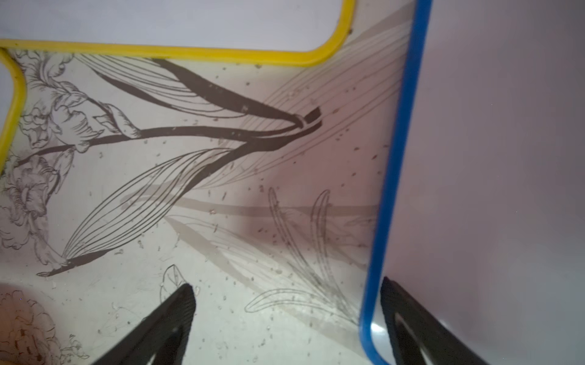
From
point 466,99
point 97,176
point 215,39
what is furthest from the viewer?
point 97,176

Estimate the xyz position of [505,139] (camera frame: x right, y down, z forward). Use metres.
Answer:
(0.091, -0.015, 0.086)

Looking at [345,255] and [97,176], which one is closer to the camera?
[345,255]

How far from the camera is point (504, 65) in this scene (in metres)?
0.084

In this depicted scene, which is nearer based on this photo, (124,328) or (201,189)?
(201,189)

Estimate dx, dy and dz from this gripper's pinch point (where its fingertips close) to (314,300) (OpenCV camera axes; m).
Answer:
(0.015, 0.012, 0.018)

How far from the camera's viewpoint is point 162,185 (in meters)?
0.138

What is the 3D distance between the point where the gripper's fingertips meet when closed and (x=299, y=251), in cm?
2.4

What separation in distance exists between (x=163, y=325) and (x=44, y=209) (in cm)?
19.3

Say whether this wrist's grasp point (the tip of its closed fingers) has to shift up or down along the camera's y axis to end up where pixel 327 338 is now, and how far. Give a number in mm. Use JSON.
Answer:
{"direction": "down", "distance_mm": 31}

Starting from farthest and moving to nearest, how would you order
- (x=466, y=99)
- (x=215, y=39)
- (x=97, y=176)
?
(x=97, y=176) > (x=215, y=39) > (x=466, y=99)

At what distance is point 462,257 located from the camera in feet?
0.303

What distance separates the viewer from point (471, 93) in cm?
8.8

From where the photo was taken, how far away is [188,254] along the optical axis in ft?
0.443

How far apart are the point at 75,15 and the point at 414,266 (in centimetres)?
26.9

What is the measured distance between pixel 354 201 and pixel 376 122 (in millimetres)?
38

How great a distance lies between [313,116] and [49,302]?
269mm

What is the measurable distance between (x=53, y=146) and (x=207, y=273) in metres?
0.163

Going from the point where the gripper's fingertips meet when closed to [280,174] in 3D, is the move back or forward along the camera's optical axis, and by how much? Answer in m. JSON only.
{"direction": "forward", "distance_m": 0.019}

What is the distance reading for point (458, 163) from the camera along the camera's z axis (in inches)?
3.57

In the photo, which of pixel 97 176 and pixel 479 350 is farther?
pixel 97 176

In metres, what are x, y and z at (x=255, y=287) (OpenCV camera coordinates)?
(-0.019, 0.060, 0.123)

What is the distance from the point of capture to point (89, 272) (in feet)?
0.536

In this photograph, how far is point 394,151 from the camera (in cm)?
9.6

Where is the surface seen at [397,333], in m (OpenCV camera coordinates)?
(0.045, 0.059, 0.084)

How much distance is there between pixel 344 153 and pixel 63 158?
0.216 m

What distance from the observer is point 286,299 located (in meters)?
0.118
